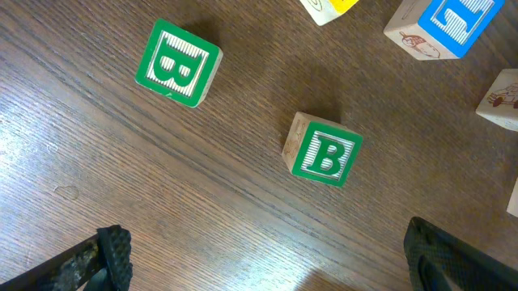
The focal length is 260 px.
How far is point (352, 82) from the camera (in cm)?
15.6
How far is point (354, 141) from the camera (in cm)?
13.4
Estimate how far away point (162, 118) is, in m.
0.15
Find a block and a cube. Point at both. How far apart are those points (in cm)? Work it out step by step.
Block: pixel (182, 57), depth ≈ 11.7 cm
Cube: pixel (435, 27), depth ≈ 12.1 cm
Gap in the image plane ≈ 11.7 cm
Depth gap = 12.1 − 11.7 = 0.4 cm
Distance = √(gap in the image plane² + depth gap²) = √(11.7² + 0.4²) = 11.7 cm
